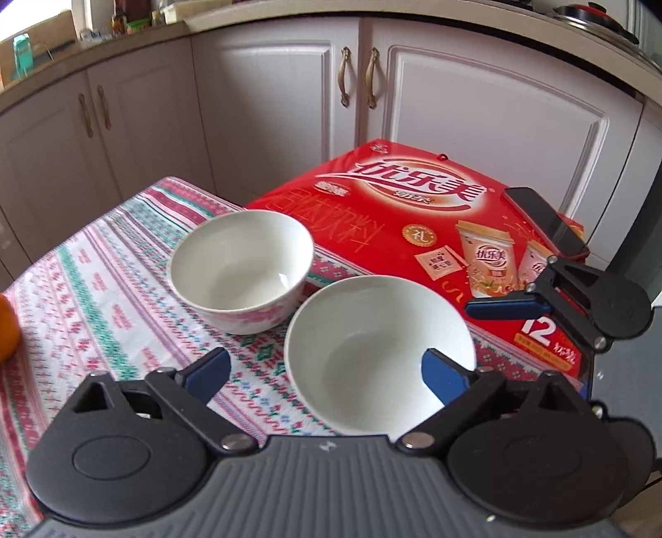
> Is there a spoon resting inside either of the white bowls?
No, both bowls are empty.
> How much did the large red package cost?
The photo cannot show its price.
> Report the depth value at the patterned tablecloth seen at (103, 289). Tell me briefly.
Its depth is about 25.9 cm.
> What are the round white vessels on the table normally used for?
Holding or serving food
